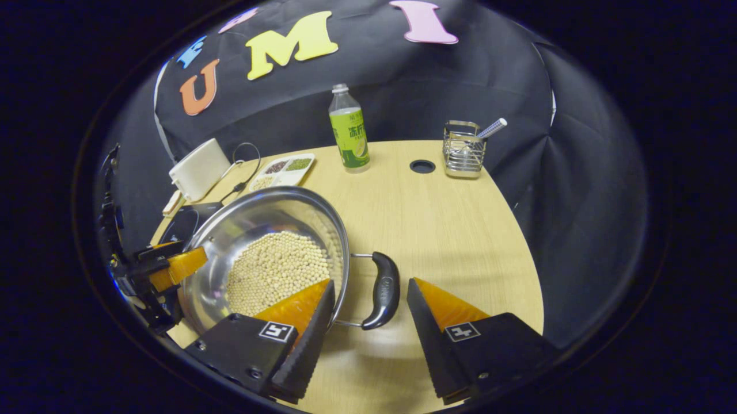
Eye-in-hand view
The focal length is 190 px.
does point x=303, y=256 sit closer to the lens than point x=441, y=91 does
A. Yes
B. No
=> A
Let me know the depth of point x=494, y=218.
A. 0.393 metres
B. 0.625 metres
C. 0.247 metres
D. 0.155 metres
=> C
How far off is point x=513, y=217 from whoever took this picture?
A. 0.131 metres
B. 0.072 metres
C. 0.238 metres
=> C
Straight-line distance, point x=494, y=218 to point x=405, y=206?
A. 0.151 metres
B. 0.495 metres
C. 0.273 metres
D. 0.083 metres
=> A
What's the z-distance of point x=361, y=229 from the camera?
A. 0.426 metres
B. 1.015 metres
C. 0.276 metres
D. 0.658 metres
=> C
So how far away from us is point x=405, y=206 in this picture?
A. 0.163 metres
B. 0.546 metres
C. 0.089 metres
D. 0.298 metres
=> D
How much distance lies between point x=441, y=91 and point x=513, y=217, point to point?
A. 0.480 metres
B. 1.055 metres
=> A
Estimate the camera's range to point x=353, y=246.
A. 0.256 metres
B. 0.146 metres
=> A
